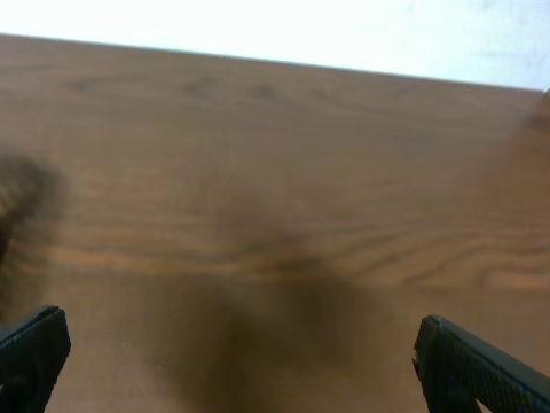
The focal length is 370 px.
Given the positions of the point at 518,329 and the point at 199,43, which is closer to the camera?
the point at 518,329

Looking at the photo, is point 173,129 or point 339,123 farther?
point 339,123

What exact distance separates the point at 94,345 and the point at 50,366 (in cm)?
17.8

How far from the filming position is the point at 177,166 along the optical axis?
0.364m

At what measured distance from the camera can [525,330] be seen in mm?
324

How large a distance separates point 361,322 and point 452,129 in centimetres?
32.5

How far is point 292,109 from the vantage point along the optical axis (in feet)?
1.521

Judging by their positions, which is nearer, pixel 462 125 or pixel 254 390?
pixel 254 390

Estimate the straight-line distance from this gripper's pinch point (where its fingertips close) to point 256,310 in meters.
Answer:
0.195

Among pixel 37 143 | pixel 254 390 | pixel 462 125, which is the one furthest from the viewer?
pixel 462 125

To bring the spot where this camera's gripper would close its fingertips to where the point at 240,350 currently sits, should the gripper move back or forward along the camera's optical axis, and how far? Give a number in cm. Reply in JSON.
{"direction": "forward", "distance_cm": 16.8}

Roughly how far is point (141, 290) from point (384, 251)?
21.4cm

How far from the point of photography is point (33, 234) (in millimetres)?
283

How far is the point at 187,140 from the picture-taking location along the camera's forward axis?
0.391 metres

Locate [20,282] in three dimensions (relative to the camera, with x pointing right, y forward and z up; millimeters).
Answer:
(-188, 256, -57)

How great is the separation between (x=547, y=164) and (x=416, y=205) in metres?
0.219

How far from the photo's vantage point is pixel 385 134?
46.6 centimetres

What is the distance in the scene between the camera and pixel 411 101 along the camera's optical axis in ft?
1.736

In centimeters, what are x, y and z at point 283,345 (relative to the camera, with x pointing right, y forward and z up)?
(0.6, 27.1, -10.1)

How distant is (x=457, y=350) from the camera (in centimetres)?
8.2

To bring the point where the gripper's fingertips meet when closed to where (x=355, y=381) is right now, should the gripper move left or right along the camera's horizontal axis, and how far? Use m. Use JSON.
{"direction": "right", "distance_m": 0.066}

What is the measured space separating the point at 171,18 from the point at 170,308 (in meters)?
0.372

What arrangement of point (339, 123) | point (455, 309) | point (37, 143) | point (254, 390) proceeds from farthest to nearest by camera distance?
point (339, 123) > point (37, 143) > point (455, 309) > point (254, 390)

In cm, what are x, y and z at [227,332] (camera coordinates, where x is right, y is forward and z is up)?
(-3.5, 26.9, -9.1)

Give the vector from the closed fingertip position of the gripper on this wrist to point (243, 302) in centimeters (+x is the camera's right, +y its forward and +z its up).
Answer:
(-1.5, 19.2, -3.9)

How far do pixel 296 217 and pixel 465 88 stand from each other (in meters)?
0.397

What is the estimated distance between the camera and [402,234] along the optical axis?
36.6 cm
